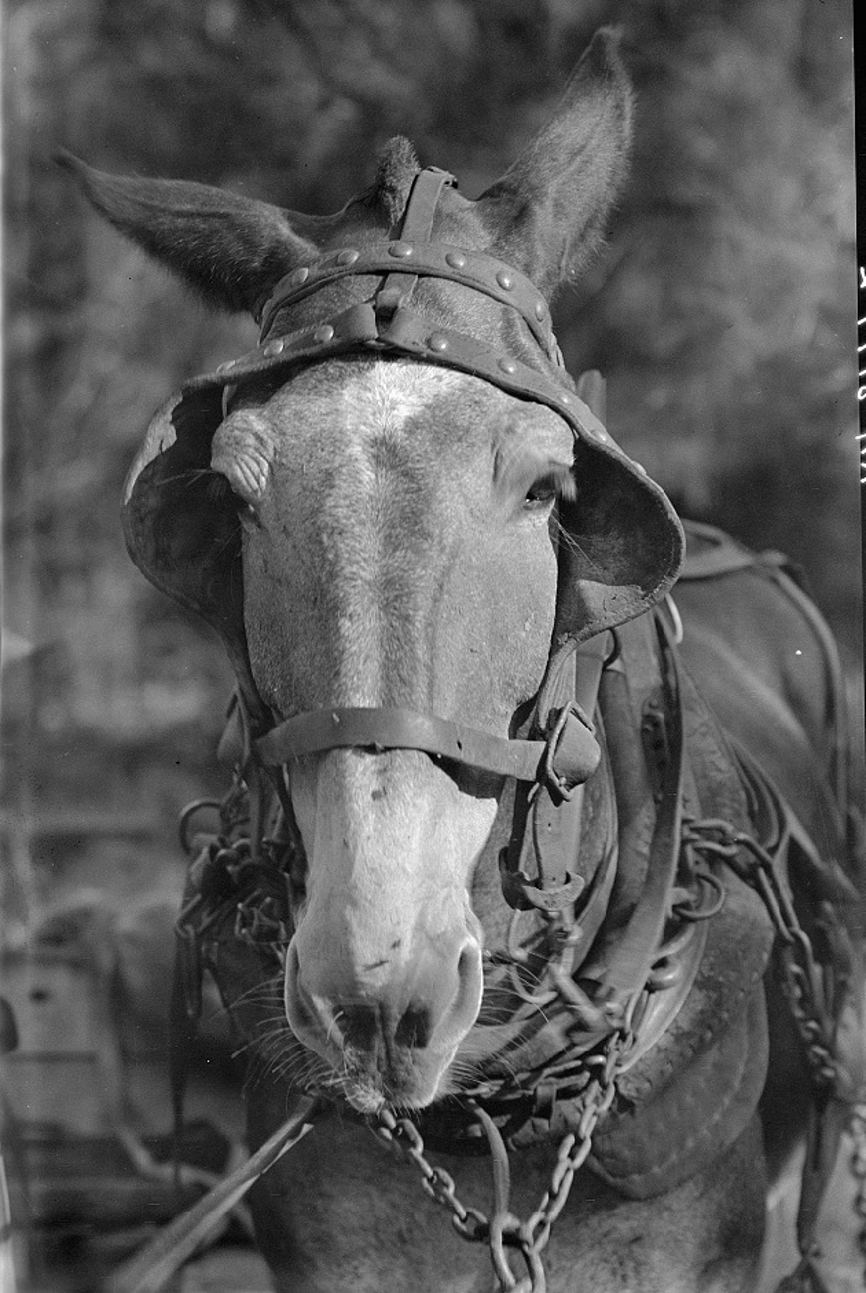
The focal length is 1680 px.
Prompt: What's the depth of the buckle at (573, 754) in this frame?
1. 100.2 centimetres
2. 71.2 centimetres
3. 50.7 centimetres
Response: 1

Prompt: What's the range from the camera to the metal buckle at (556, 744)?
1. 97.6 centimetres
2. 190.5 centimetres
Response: 1

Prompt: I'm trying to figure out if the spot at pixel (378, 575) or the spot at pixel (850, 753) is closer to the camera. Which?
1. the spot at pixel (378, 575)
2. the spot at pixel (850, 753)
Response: 1

